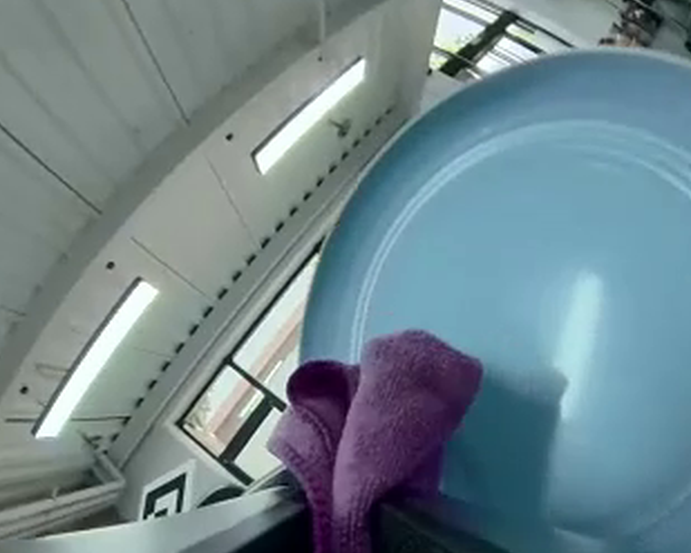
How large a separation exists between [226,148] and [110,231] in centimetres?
95.7

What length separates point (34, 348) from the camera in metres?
1.509

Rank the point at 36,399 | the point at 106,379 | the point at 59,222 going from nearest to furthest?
the point at 59,222 → the point at 36,399 → the point at 106,379

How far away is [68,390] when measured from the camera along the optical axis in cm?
165.3

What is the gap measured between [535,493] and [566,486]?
1.0 centimetres

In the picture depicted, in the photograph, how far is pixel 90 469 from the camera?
254.6 cm

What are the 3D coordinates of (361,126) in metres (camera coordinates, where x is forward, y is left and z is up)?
(3.744, -0.172, 1.700)

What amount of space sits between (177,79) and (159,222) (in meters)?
0.891

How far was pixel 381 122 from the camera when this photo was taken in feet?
13.426

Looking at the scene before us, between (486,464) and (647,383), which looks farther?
(486,464)

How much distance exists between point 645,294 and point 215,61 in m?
2.322

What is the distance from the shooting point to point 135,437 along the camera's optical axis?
291.0 centimetres

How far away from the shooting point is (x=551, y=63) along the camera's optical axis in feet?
0.404

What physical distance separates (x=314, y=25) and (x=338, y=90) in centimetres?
49.9

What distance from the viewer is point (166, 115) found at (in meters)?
1.770

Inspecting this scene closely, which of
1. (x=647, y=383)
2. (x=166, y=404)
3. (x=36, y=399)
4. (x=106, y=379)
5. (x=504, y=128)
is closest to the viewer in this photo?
(x=647, y=383)

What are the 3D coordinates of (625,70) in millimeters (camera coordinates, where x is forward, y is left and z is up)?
(100, -105, 83)

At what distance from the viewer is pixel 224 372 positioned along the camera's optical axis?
2.981 metres

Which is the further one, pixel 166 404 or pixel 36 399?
pixel 166 404

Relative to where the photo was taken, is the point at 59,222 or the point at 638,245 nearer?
the point at 638,245

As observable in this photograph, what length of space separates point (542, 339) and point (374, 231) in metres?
0.106

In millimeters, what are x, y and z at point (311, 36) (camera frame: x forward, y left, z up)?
(2203, 237, 1710)

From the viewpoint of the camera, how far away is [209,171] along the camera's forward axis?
2.218 m
